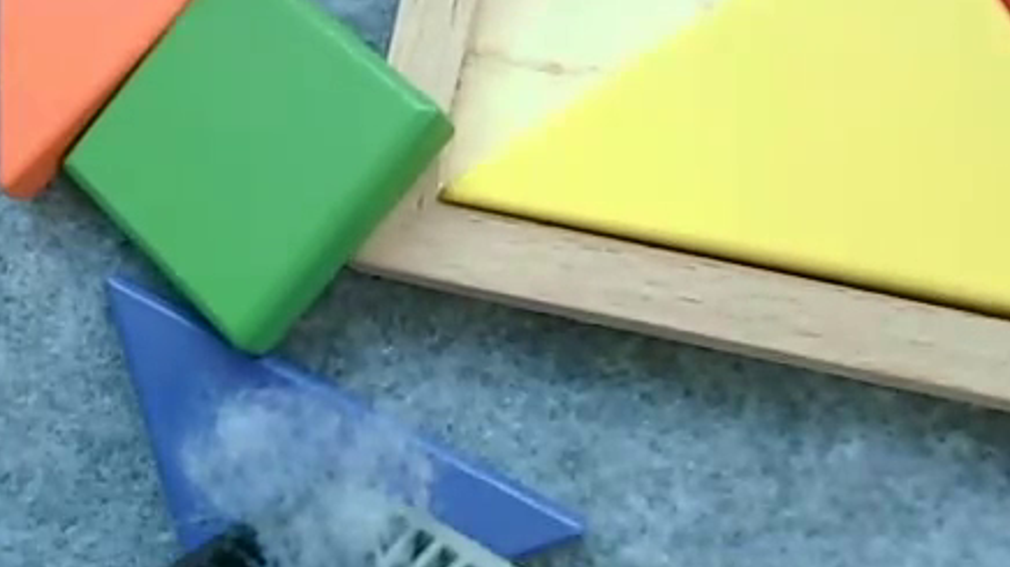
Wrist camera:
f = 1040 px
Operator: Is the measured width of the green square above 1 centimeter?
Robot: yes
Operator: Considering only the vertical axis of the image, is the green square down or up from the blue triangle?
Robot: up
